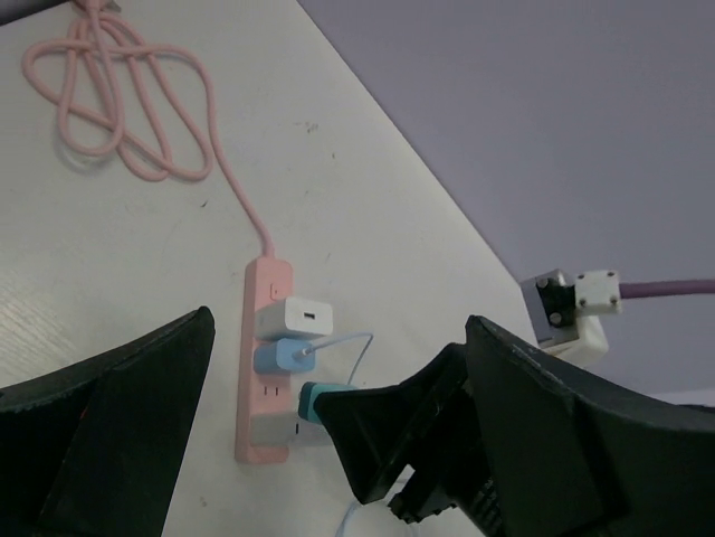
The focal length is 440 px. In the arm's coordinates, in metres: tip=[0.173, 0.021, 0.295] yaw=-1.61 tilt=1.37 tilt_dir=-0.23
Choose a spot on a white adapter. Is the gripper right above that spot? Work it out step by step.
White adapter: pixel (294, 318)
Going straight down, the gripper lands at: (94, 396)
Offset right in the picture ~ 0.124 m
Offset up in the picture ~ 0.075 m
Picture right, in the arm's axes = (cos(yaw), sin(yaw)) = (cos(-1.61), sin(-1.61)) = (-0.039, -0.999)
Picture up, in the arm's axes = (-sin(yaw), cos(yaw)) = (0.999, -0.039)
Move = offset right * picture right + offset up * picture up = 0.124 * (-0.039, -0.999) + 0.075 * (0.999, -0.039) = (0.070, -0.127) m
New position = tip + move = (0.173, 0.021) + (0.070, -0.127) = (0.243, -0.106) m
Length of the move = sqrt(0.070**2 + (-0.127)**2) = 0.145 m
Lined up (within 0.02 m)? 0.145 >= 0.02, so no
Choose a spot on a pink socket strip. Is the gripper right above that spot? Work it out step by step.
Pink socket strip: pixel (264, 394)
Going straight down, the gripper lands at: (94, 396)
Offset right in the picture ~ 0.137 m
Offset up in the picture ~ 0.014 m
Picture right, in the arm's axes = (cos(yaw), sin(yaw)) = (cos(-1.61), sin(-1.61)) = (-0.039, -0.999)
Picture up, in the arm's axes = (-sin(yaw), cos(yaw)) = (0.999, -0.039)
Move = offset right * picture right + offset up * picture up = 0.137 * (-0.039, -0.999) + 0.014 * (0.999, -0.039) = (0.009, -0.137) m
New position = tip + move = (0.173, 0.021) + (0.009, -0.137) = (0.182, -0.116) m
Length of the move = sqrt(0.009**2 + (-0.137)**2) = 0.137 m
Lined up (within 0.02 m)? 0.137 >= 0.02, so no
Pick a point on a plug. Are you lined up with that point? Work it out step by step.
Plug: pixel (284, 357)
Going straight down, the gripper lands at: (94, 396)
Offset right in the picture ~ 0.126 m
Offset up in the picture ~ 0.042 m
Picture right, in the arm's axes = (cos(yaw), sin(yaw)) = (cos(-1.61), sin(-1.61)) = (-0.039, -0.999)
Picture up, in the arm's axes = (-sin(yaw), cos(yaw)) = (0.999, -0.039)
Move = offset right * picture right + offset up * picture up = 0.126 * (-0.039, -0.999) + 0.042 * (0.999, -0.039) = (0.037, -0.128) m
New position = tip + move = (0.173, 0.021) + (0.037, -0.128) = (0.210, -0.107) m
Length of the move = sqrt(0.037**2 + (-0.128)**2) = 0.133 m
Lined up (within 0.02 m)? 0.133 >= 0.02, so no
